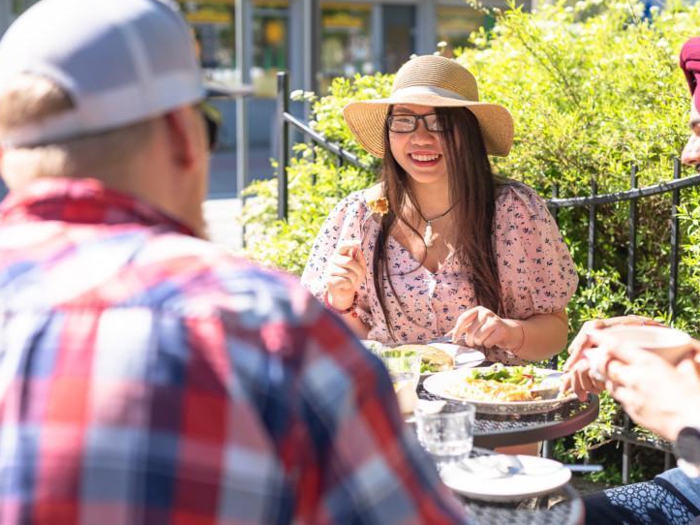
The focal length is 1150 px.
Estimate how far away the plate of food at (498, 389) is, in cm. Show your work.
Edge pixels: (431, 395), (573, 395)
Actual span ~ 34.0 cm
Apparent span = 573 - 431 = 142 px
Distance from the camera = focal length * actual span / apparent span = 1150 * 34.0 / 142 = 275.4 cm
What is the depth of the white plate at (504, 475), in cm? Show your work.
Edge pixels: (439, 472), (570, 479)
Actual span ~ 25.0 cm
Apparent span = sqrt((570 - 439)**2 + (479 - 472)**2) = 131 px
Distance from the camera = focal length * actual span / apparent span = 1150 * 25.0 / 131 = 219.5 cm
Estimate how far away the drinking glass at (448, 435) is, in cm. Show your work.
Edge pixels: (442, 400), (442, 463)
Actual span ~ 12.5 cm
Apparent span = 463 - 400 = 63 px
Distance from the camera = focal length * actual span / apparent span = 1150 * 12.5 / 63 = 228.2 cm
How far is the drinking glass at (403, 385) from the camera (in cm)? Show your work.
Edge pixels: (387, 349), (412, 415)
Actual span ~ 17.0 cm
Apparent span = sqrt((412 - 387)**2 + (415 - 349)**2) = 71 px
Distance from the camera = focal length * actual span / apparent span = 1150 * 17.0 / 71 = 275.4 cm
